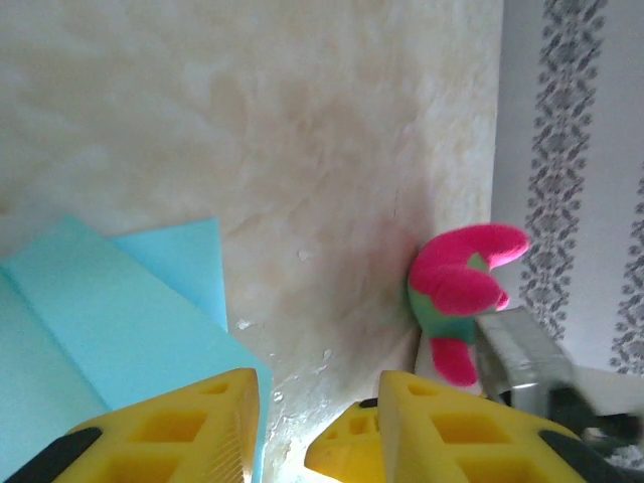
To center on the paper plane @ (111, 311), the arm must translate left.
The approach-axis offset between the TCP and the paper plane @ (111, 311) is 4 centimetres.
